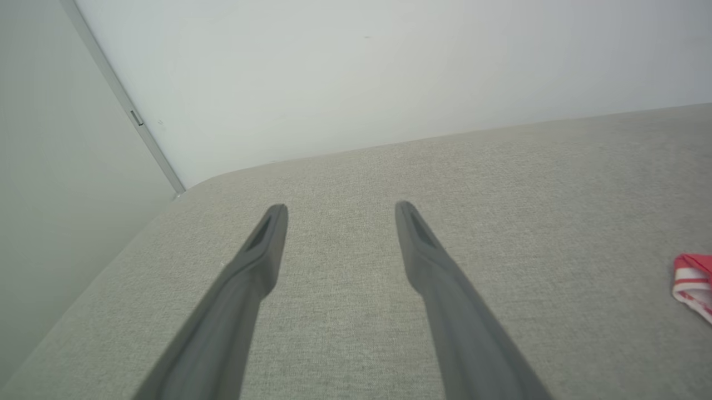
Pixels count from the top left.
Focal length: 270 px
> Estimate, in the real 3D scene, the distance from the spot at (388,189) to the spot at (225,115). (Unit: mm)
498 millimeters
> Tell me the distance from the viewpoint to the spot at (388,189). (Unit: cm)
I'd say 32.5 centimeters.
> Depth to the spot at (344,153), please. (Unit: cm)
Approximately 45.8 centimeters.
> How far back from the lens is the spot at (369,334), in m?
I'd say 0.188 meters.
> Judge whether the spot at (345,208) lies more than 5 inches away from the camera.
Yes
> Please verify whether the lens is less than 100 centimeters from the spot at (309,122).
Yes
